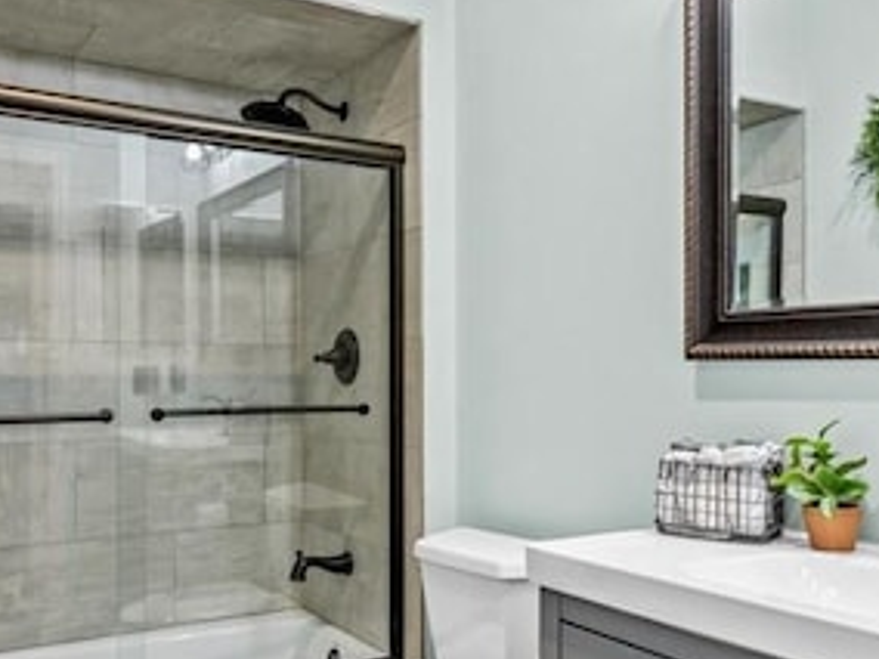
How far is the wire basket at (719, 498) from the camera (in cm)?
158.8
